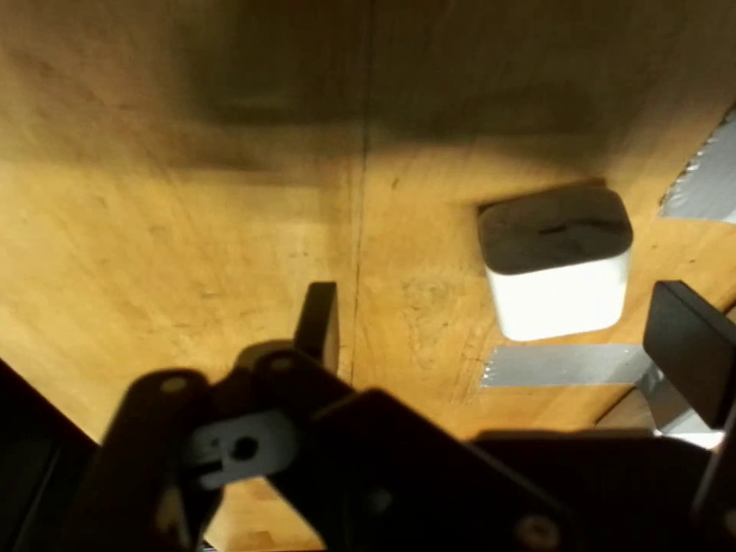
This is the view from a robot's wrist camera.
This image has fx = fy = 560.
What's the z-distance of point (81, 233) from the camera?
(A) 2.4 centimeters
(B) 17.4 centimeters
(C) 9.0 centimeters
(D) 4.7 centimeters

B

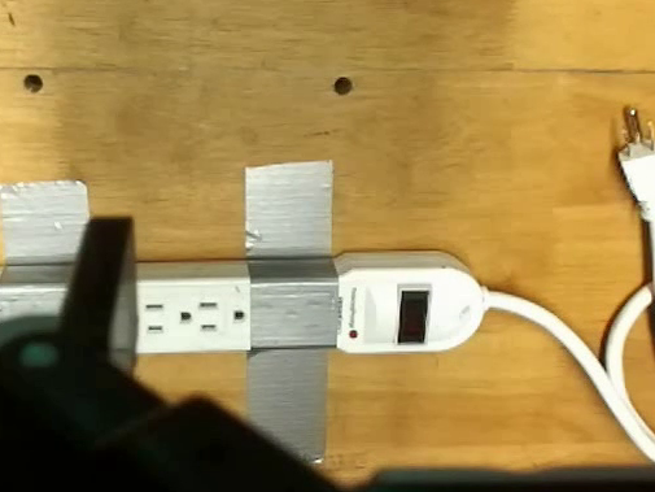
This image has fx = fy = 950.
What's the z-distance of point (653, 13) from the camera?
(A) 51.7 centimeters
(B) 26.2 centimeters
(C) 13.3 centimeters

A

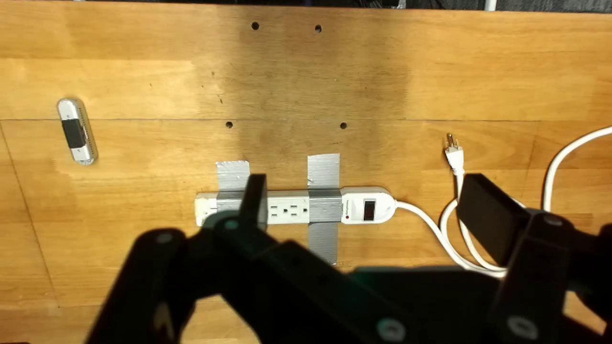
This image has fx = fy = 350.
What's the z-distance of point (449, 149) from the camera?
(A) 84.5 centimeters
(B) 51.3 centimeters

B

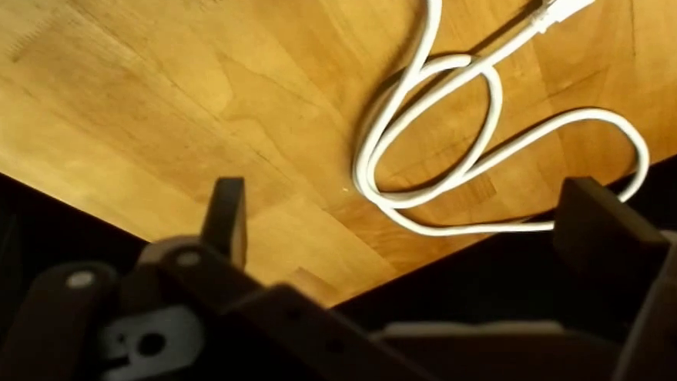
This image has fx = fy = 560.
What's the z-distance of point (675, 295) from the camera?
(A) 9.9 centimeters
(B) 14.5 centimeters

A

